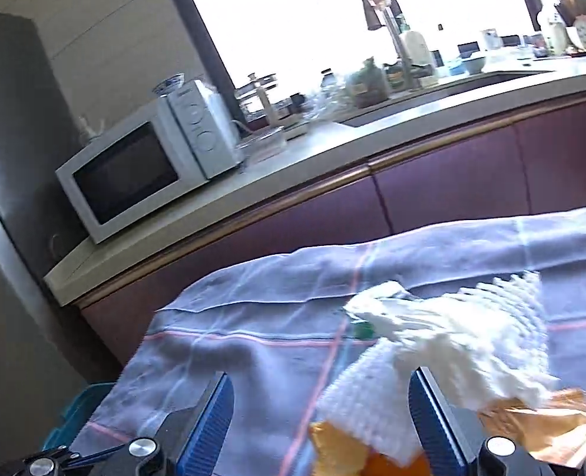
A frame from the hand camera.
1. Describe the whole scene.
The tilted view shows a kitchen-like room with a long counter that holds an appliance and assorted items in front of bright windows. In the foreground, a blue striped cloth covers a surface, with crumpled white and orange-brown material lying on it. Dark gripper parts show along the bottom edge.
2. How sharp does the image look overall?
Soft and slightly blurry
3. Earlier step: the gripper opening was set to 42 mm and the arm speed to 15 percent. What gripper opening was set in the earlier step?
The gripper opening was set to 42 mm.
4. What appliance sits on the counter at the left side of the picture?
A white microwave
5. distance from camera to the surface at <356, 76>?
105.0 centimetres.
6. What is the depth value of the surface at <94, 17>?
99.8 centimetres.
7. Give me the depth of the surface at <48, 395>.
72.4 centimetres.
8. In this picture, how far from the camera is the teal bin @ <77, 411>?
50.8 centimetres.
